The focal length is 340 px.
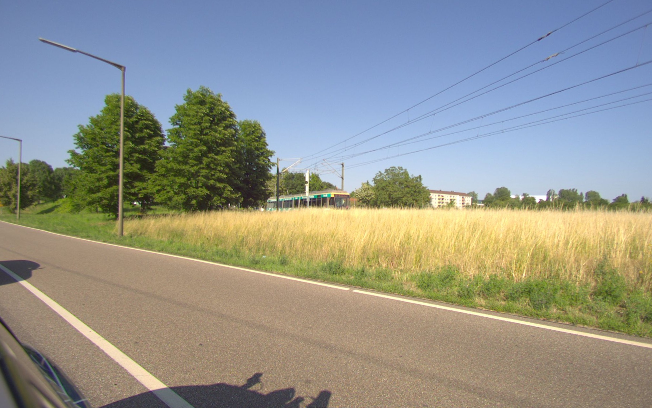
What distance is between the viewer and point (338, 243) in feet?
31.8

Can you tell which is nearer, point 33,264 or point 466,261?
point 466,261

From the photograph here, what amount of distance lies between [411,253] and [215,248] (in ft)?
23.6

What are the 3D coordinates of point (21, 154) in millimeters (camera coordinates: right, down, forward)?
(-32843, -5176, 37202)

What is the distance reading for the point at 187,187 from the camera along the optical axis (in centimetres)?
2583

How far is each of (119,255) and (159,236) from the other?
5.09 metres

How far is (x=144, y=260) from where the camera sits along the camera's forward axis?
10062 millimetres

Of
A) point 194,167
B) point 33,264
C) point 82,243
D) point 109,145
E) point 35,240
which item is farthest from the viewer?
point 109,145

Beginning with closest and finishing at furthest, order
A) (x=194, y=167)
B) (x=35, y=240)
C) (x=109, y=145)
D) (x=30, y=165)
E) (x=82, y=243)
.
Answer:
(x=82, y=243), (x=35, y=240), (x=194, y=167), (x=109, y=145), (x=30, y=165)

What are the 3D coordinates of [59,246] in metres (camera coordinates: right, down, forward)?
(-11.40, 1.84, 14.75)

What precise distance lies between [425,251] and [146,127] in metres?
29.2

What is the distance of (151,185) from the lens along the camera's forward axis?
88.3ft

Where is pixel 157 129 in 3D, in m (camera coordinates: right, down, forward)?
(-14.80, -6.45, 30.59)

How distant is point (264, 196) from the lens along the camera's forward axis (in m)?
33.6

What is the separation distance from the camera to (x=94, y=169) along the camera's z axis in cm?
2710

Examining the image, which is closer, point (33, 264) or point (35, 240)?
point (33, 264)

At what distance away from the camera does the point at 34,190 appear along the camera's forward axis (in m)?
63.5

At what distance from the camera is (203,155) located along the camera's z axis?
2588cm

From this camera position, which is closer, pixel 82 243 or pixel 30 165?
pixel 82 243

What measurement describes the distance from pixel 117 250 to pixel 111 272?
5.49 metres

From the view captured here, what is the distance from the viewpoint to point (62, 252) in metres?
12.5

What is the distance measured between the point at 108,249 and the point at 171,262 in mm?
5597

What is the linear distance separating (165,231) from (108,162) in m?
15.0
